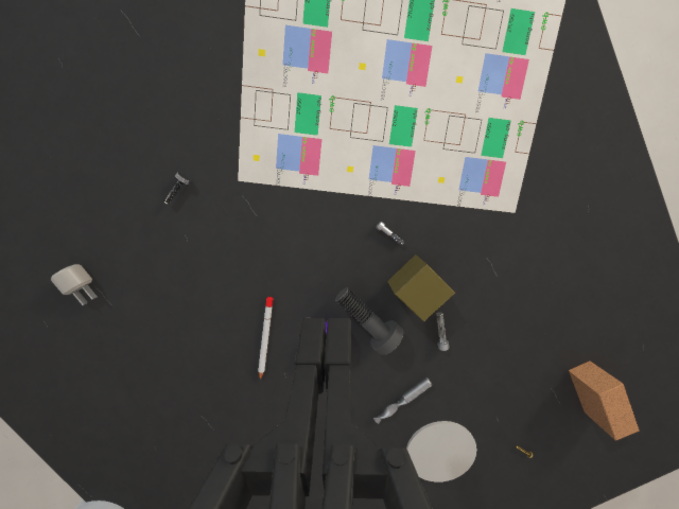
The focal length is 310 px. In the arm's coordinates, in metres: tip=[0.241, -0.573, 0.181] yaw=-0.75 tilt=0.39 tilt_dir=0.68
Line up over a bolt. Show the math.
Bolt: at (389, 232)
Where the gripper would land: (329, 243)
Error right in the image ≈ 0.063 m
Error up in the image ≈ 0.013 m
Image right, in the arm's axes = (cos(yaw), sin(yaw)) = (cos(-0.75), sin(-0.75)) = (0.732, -0.682)
Image up, in the arm's axes = (-sin(yaw), cos(yaw)) = (0.682, 0.732)
Move = error right × image right + error up × image up = 0.063 × (0.732, -0.682) + 0.013 × (0.682, 0.732) = (0.055, -0.033) m
Target = tip + move = (0.241, -0.573) + (0.055, -0.033) = (0.296, -0.606) m
Distance to move = √(0.055² + (-0.033)²) = 0.064 m
Lined up already (within 0.02 m)? 0.064 ≥ 0.02, so no
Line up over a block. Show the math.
Block: at (420, 287)
Where the gripper would land: (329, 243)
Error right in the image ≈ 0.089 m
Error up in the image ≈ -0.037 m
Image right, in the arm's axes = (cos(yaw), sin(yaw)) = (cos(-0.75), sin(-0.75)) = (0.732, -0.682)
Image up, in the arm's axes = (-sin(yaw), cos(yaw)) = (0.682, 0.732)
Move = error right × image right + error up × image up = 0.089 × (0.732, -0.682) + (-0.037) × (0.682, 0.732) = (0.040, -0.088) m
Target = tip + move = (0.241, -0.573) + (0.040, -0.088) = (0.281, -0.661) m
Distance to move = √(0.040² + (-0.088)²) = 0.097 m
Lined up already (within 0.02 m)? 0.097 ≥ 0.02, so no
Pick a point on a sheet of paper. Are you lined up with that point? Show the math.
Sheet of paper: at (395, 97)
Where the gripper would land: (329, 243)
Error right in the image ≈ 0.065 m
Error up in the image ≈ 0.147 m
Image right, in the arm's axes = (cos(yaw), sin(yaw)) = (cos(-0.75), sin(-0.75)) = (0.732, -0.682)
Image up, in the arm's axes = (-sin(yaw), cos(yaw)) = (0.682, 0.732)
Move = error right × image right + error up × image up = 0.065 × (0.732, -0.682) + 0.147 × (0.682, 0.732) = (0.148, 0.063) m
Target = tip + move = (0.241, -0.573) + (0.148, 0.063) = (0.389, -0.510) m
Distance to move = √(0.148² + 0.063²) = 0.161 m
Lined up (within 0.02 m)? 0.161 ≥ 0.02, so no
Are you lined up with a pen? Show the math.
Pen: at (265, 335)
Where the gripper would land: (329, 243)
Error right in the image ≈ -0.074 m
Error up in the image ≈ -0.105 m
Image right, in the arm's axes = (cos(yaw), sin(yaw)) = (cos(-0.75), sin(-0.75)) = (0.732, -0.682)
Image up, in the arm's axes = (-sin(yaw), cos(yaw)) = (0.682, 0.732)
Move = error right × image right + error up × image up = -0.074 × (0.732, -0.682) + (-0.105) × (0.682, 0.732) = (-0.126, -0.026) m
Target = tip + move = (0.241, -0.573) + (-0.126, -0.026) = (0.115, -0.599) m
Distance to move = √((-0.126)² + (-0.026)²) = 0.129 m
Lined up (within 0.02 m)? 0.129 ≥ 0.02, so no
